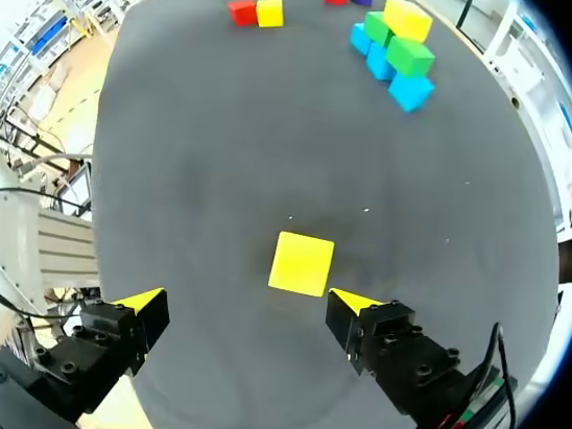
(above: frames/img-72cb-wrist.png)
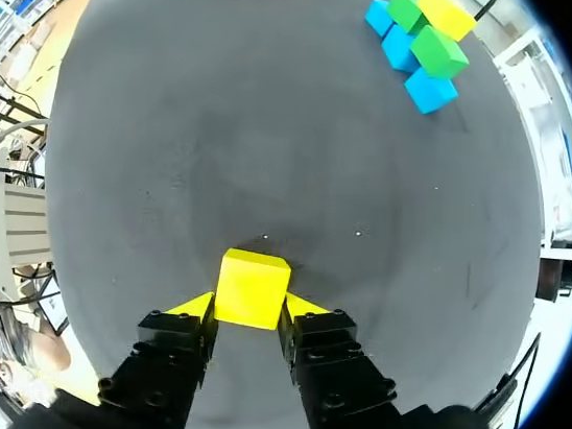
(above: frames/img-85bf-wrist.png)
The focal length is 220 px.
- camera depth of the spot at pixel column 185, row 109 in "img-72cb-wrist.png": 17.1 cm
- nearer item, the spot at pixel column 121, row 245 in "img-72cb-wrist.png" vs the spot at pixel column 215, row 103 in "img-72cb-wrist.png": the spot at pixel column 121, row 245 in "img-72cb-wrist.png"
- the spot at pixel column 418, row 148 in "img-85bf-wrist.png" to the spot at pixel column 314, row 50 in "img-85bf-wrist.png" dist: 10.4 cm
